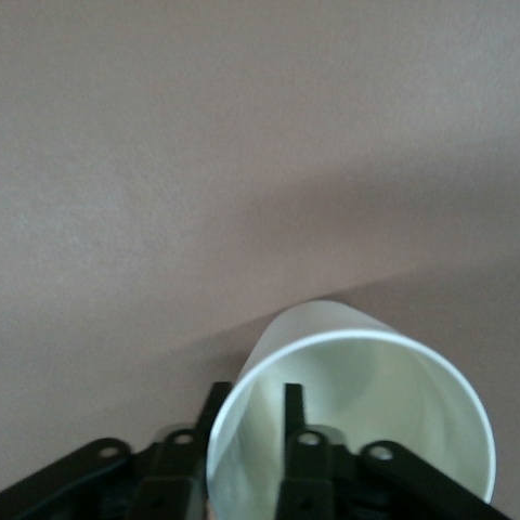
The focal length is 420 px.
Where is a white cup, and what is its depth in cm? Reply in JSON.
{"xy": [377, 385], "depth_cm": 18.1}
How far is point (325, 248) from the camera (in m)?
0.186
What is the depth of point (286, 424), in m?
0.131
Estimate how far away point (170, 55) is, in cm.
17.4
